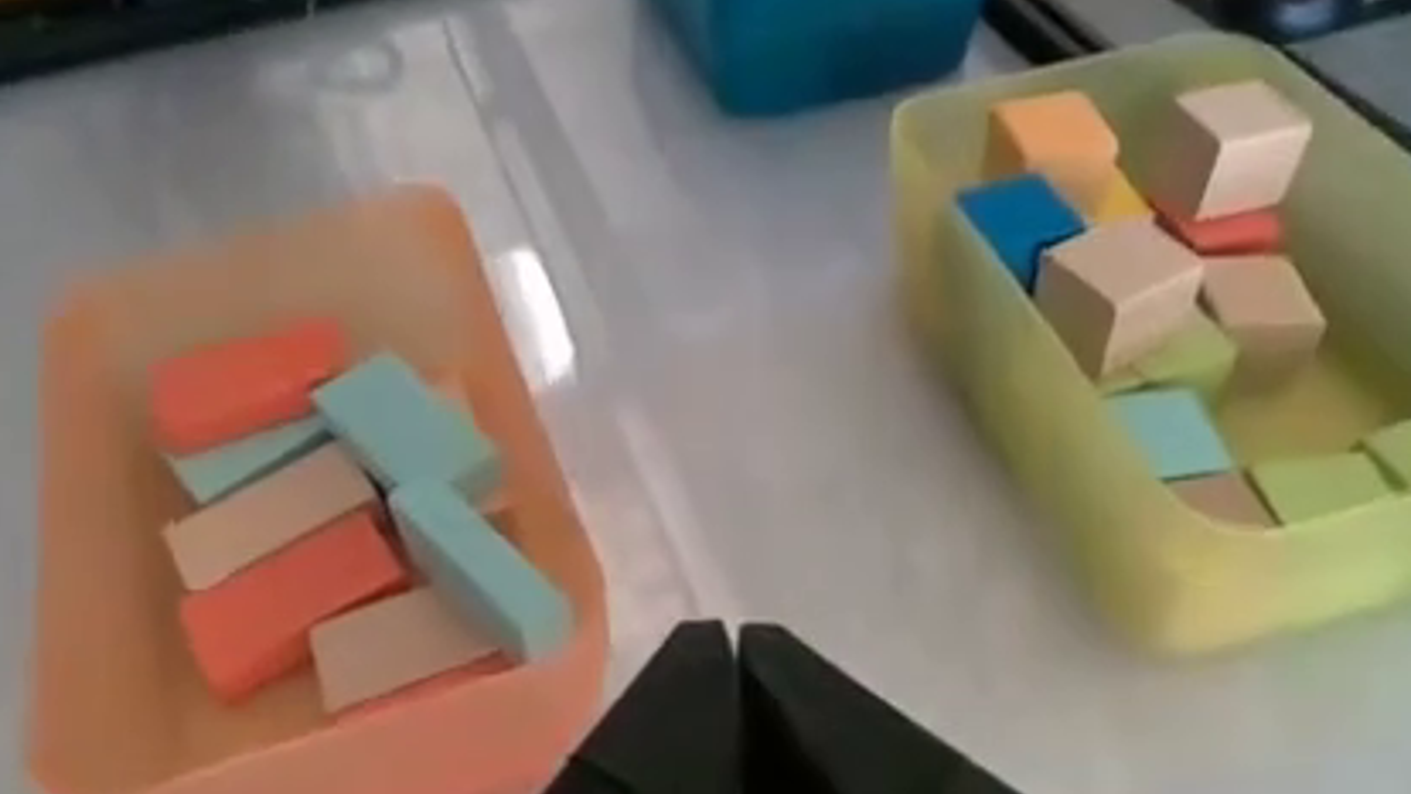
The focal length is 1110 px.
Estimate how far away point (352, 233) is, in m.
0.348
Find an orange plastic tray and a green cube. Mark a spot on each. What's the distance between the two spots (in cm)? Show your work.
Orange plastic tray: pixel (250, 785), depth ≈ 23.4 cm
Green cube: pixel (1310, 489), depth ≈ 28.2 cm
Difference across the image ≈ 26.3 cm
Depth difference = 28.2 − 23.4 = 4.8 cm
Distance = √(difference across the image² + depth difference²) = √(26.3² + 4.8²) = 26.7 cm
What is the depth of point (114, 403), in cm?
34.1
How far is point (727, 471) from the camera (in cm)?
34.7
